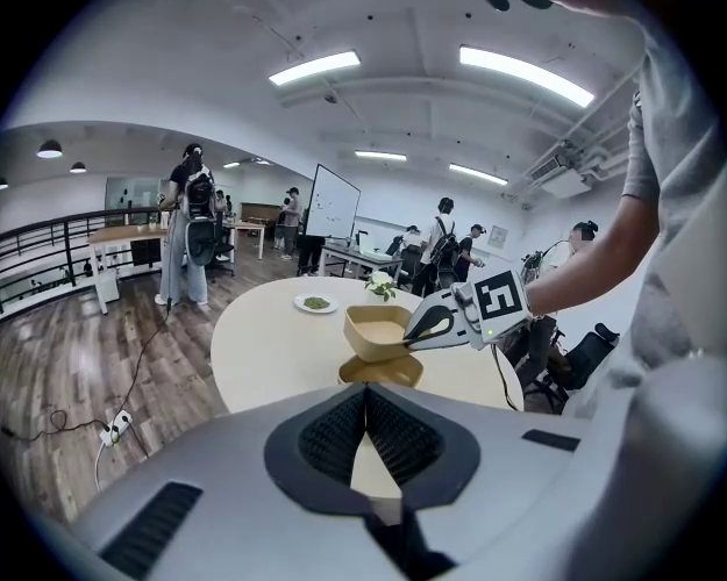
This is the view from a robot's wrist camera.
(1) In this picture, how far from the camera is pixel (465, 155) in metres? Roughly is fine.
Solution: About 3.0 m.
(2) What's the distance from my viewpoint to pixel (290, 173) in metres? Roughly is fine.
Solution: About 4.1 m.
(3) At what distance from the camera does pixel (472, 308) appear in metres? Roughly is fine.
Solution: About 0.2 m.
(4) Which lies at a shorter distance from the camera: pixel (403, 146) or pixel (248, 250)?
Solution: Pixel (403, 146).
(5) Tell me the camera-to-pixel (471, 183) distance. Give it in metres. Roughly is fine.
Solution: About 3.7 m.
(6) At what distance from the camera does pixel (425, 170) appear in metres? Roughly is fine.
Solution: About 4.0 m.
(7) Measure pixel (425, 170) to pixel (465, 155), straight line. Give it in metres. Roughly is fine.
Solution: About 1.2 m.
